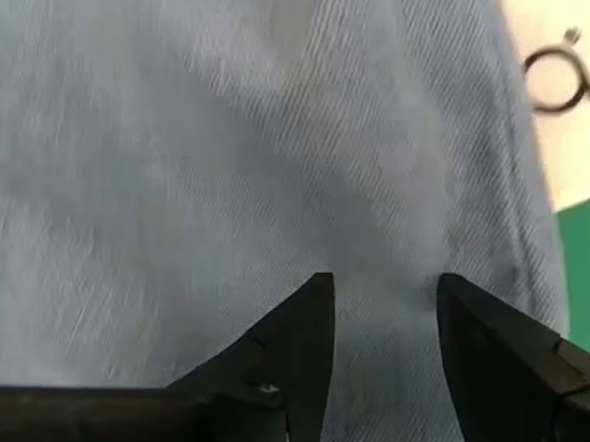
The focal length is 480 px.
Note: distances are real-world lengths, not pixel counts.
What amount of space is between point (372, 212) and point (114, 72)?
8.6 centimetres

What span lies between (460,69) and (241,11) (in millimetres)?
65

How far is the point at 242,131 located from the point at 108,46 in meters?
0.047

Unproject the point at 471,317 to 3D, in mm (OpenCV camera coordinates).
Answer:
(31, 17, 81)

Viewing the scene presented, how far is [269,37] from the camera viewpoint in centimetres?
13.6

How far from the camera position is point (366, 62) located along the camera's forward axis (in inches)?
5.19

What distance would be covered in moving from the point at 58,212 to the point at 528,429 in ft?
0.448

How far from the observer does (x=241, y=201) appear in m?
0.142

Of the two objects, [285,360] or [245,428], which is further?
[285,360]

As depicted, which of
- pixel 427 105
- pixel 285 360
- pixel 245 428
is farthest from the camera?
pixel 427 105

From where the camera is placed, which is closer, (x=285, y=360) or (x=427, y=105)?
(x=285, y=360)

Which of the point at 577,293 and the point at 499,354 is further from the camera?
the point at 577,293

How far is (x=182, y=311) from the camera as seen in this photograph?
5.72 inches

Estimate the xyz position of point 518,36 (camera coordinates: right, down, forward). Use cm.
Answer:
(6.8, -5.6, 13.8)

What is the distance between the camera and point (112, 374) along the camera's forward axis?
148 millimetres

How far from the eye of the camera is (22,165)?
14.7 cm

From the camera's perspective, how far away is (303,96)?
0.437 feet

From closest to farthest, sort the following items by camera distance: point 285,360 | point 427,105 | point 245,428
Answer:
point 245,428 < point 285,360 < point 427,105

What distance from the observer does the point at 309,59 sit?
0.133 metres

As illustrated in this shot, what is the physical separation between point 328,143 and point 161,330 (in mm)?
74

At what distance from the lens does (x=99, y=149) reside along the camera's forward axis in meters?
0.144

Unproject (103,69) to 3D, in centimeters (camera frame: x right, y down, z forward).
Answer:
(-5.6, -4.4, 14.2)

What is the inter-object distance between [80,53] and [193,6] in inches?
1.42
